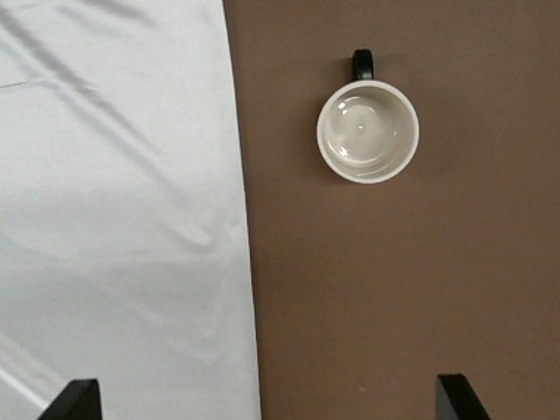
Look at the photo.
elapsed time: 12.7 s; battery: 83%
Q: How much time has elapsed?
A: The elapsed time is 12.7 s.
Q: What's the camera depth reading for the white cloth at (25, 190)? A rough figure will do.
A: Around 61 cm.
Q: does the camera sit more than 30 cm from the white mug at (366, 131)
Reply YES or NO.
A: YES.
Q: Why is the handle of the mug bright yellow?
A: The mug's handle isn't yellow; it's black.
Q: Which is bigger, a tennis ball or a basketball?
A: A basketball is bigger than a tennis ball.
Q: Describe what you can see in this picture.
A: A mug with a pale interior and a dark handle is seen from above on a brown surface, with a creased white cloth on the left and two dark gripper tips at the bottom edge.
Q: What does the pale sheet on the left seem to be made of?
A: It seems to be made of a smooth, slightly shiny fabric.
